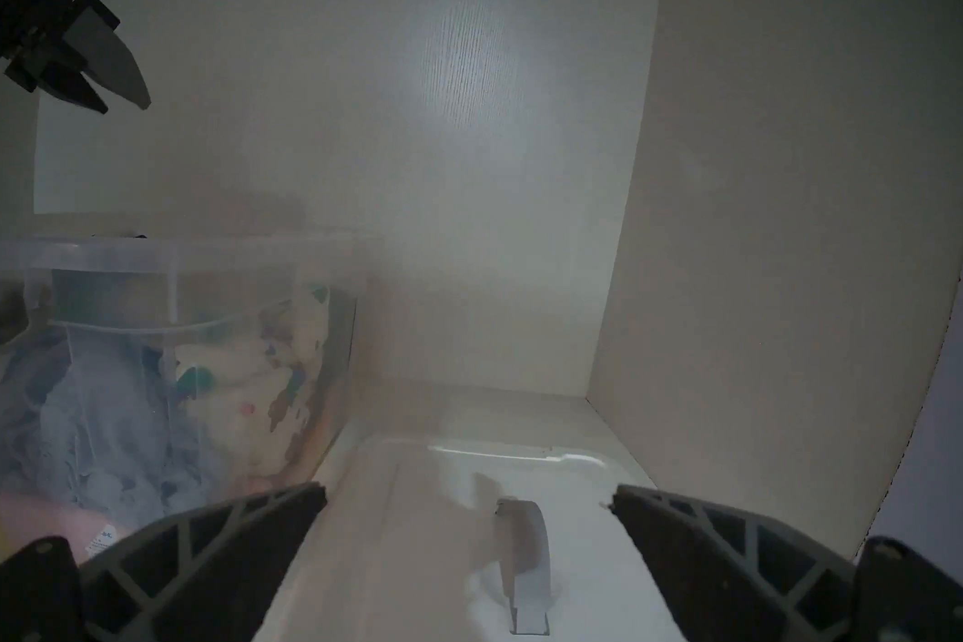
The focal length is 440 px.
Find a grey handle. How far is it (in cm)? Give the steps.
Pixel: (529, 532)
Endpoints: (518, 499), (536, 634)
Size in the image = sqrt((536 - 518)^2 + (634 - 499)^2) = 136 px
Actual size: about 9.5 cm
Depth = focal length * actual size / size in the image = 440 * 9.5 / 136 = 30.7 cm
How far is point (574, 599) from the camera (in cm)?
30.5
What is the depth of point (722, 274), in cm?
42.3
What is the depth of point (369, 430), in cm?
52.1
